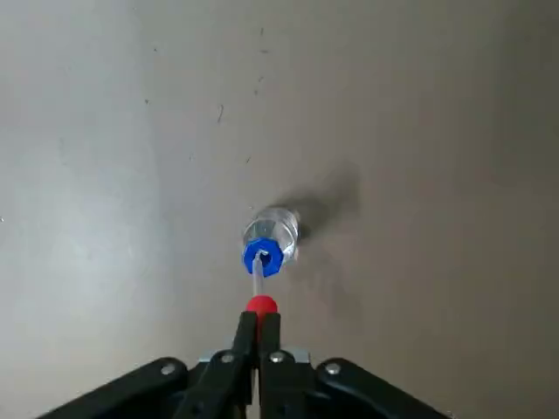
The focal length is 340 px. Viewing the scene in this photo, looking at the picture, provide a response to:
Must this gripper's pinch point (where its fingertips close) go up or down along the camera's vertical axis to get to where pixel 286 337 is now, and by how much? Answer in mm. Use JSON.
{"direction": "down", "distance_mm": 106}

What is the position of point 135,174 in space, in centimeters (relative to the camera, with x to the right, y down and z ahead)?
(-17.1, -4.4, 39.8)

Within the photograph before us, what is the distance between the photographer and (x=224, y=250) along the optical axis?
410 mm

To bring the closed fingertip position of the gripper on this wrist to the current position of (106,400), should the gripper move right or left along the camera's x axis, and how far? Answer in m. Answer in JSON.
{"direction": "left", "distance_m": 0.037}

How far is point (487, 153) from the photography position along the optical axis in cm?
36.7

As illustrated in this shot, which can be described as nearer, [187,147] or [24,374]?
[187,147]

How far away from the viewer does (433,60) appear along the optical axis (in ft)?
1.155

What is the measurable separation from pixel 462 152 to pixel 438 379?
0.285m

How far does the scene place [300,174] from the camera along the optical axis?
0.385 metres

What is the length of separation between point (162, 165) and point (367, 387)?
0.357 m

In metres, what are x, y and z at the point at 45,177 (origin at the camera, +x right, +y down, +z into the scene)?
(-0.284, -0.040, 0.406)

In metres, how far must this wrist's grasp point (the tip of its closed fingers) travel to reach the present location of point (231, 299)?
0.278

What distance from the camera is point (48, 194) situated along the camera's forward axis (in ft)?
1.346

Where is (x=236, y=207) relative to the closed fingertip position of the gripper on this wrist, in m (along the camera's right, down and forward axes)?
(-0.044, -0.059, 0.243)

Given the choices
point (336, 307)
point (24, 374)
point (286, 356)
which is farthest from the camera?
point (24, 374)

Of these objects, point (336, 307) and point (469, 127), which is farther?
point (336, 307)

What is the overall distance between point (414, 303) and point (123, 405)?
385 millimetres

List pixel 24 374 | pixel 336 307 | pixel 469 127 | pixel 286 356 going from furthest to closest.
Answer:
pixel 24 374
pixel 336 307
pixel 469 127
pixel 286 356

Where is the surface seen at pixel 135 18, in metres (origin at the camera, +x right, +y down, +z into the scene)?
(-0.157, -0.208, 0.363)

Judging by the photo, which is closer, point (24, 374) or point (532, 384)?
point (532, 384)

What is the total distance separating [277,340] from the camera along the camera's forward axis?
4.82 inches

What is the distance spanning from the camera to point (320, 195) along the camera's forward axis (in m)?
0.389

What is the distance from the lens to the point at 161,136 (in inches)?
15.23

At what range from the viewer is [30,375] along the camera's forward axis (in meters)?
0.466

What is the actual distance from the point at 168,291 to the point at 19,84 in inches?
11.68

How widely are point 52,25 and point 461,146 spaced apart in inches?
18.43

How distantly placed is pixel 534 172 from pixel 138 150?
44.6 centimetres
